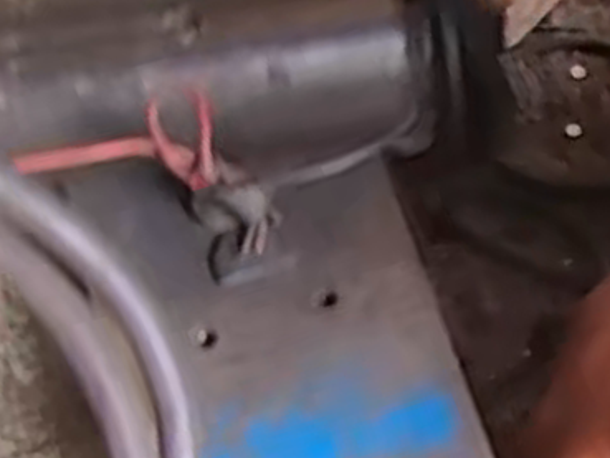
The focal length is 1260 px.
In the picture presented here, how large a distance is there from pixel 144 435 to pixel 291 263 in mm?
96

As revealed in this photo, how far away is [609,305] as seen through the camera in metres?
0.30

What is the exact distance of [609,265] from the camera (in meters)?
0.69

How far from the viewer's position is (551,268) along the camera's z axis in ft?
2.27

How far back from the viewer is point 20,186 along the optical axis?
0.23 meters

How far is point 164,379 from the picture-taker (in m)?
0.23

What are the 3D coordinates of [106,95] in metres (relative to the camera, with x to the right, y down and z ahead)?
(-0.046, -0.031, 0.302)

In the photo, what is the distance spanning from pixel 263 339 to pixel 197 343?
1.8cm

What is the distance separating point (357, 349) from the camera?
1.000ft

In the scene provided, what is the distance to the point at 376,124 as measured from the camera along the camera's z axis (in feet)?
1.02

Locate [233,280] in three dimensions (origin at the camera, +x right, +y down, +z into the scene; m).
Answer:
(-0.017, 0.013, 0.313)

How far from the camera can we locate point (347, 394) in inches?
11.75

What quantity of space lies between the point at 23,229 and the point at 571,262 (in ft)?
1.66

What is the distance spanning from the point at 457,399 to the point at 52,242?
109 mm

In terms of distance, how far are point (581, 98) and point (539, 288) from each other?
0.425ft

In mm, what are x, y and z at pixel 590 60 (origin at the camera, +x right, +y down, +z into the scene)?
(172, -102, 751)

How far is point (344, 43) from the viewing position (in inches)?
11.96

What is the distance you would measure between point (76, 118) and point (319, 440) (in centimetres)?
9.4
